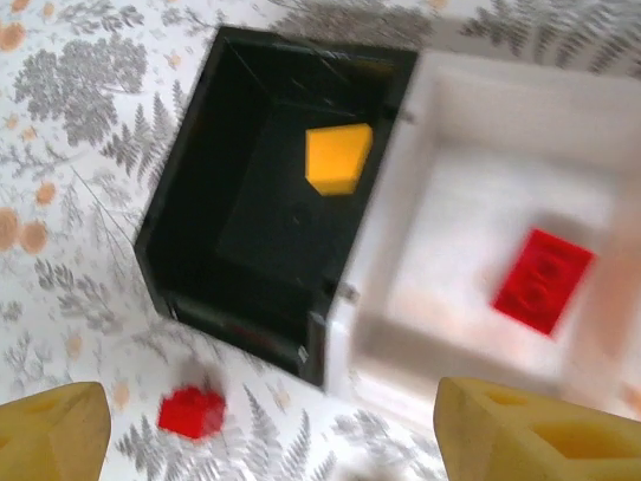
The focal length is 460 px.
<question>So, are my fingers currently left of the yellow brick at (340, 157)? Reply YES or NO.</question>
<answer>YES</answer>
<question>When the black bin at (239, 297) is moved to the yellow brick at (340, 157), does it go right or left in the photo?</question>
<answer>right</answer>
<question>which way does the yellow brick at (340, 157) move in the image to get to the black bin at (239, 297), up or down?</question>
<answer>down</answer>
